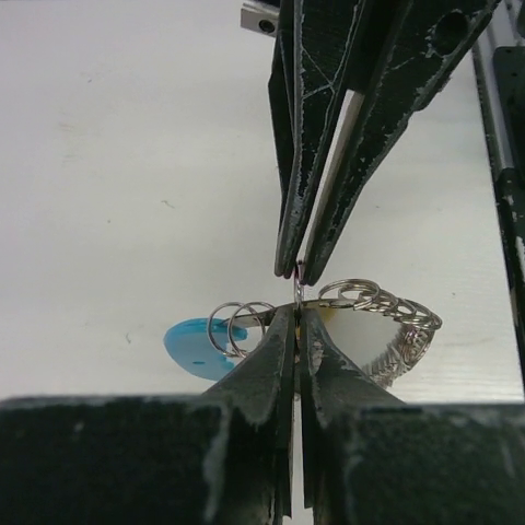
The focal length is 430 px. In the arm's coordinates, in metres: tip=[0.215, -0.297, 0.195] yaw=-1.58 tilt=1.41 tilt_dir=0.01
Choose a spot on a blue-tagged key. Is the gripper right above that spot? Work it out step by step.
Blue-tagged key: pixel (186, 343)
Spot straight below the gripper: (331, 415)
Gap right in the image: about -0.050 m
Gap up in the image: about 0.001 m
Image right, in the arm's axes = (cos(yaw), sin(yaw)) = (cos(-1.58), sin(-1.58)) = (-0.009, -1.000)
Image up, in the arm's axes = (-sin(yaw), cos(yaw)) = (1.000, -0.009)
Move = gap right * image right + gap up * image up = -0.050 * (-0.009, -1.000) + 0.001 * (1.000, -0.009) = (0.001, 0.050) m
Goal = tip + move = (0.215, -0.297) + (0.001, 0.050) = (0.216, -0.247) m
Length of the move = sqrt(0.001^2 + 0.050^2) = 0.050 m
Lined up (within 0.02 m)? 0.050 >= 0.02, so no
